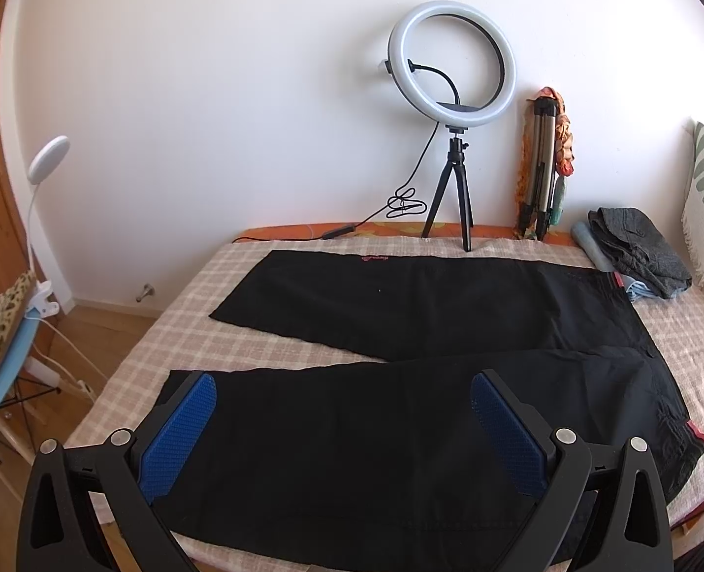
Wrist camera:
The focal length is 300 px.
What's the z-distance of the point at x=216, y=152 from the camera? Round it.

61 cm

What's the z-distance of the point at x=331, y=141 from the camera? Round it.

57 cm

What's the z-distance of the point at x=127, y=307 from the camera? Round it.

100 cm

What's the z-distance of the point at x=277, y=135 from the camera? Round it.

57 cm

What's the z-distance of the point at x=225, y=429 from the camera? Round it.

26 cm

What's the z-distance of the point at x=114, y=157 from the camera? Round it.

63 cm

